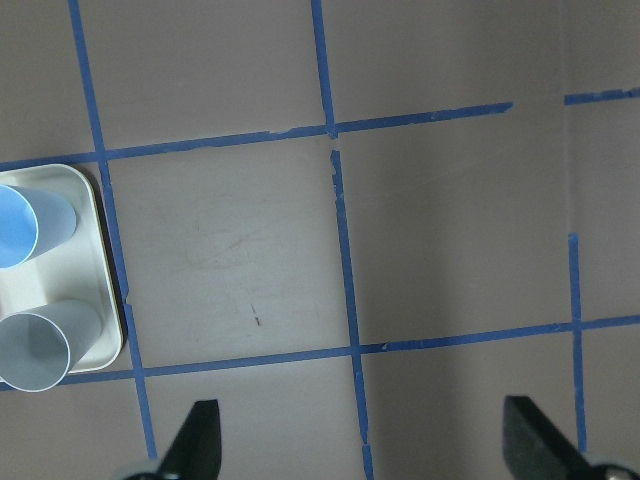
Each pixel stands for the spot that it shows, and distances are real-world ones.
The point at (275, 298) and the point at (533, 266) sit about 27.7cm from each other.
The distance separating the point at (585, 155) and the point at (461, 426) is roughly 32.0cm.
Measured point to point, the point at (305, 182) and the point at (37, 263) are 29.8cm apart.
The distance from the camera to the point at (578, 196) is 48.3cm.
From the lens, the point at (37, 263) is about 49.3cm away.
